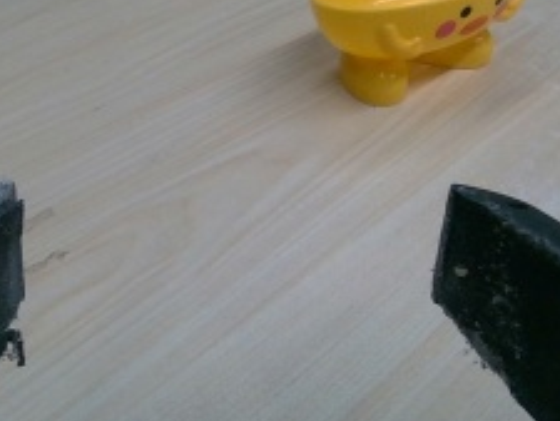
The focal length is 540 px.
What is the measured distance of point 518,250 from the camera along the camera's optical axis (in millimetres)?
87

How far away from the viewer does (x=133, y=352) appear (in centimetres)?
19.5

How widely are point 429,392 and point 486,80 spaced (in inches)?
7.40

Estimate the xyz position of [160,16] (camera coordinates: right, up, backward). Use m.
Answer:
(-0.085, 0.139, -0.370)

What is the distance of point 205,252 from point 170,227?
0.021 metres

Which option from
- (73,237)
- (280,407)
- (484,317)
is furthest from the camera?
(73,237)

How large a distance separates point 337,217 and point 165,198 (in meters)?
0.078

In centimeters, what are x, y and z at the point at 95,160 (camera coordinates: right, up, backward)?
(-9.4, 2.5, -26.5)

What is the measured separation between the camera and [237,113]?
11.53 inches

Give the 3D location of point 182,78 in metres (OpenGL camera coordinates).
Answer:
(-0.058, 0.079, -0.315)

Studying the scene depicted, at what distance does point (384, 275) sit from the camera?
0.731ft

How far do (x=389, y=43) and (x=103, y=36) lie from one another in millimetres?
196

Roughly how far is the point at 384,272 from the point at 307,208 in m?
0.044

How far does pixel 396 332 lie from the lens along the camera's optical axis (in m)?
0.206

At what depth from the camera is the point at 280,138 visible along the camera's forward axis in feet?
0.912

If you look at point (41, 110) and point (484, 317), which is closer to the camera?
point (484, 317)

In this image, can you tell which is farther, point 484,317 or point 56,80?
point 56,80

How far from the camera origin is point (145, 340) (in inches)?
7.82

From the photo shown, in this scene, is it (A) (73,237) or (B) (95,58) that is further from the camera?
(B) (95,58)

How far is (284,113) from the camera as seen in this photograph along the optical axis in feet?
0.961

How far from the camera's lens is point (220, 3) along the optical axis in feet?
1.254

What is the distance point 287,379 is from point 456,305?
103 mm

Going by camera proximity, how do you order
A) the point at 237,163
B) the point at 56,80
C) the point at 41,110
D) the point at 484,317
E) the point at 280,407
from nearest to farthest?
the point at 484,317 < the point at 280,407 < the point at 237,163 < the point at 41,110 < the point at 56,80
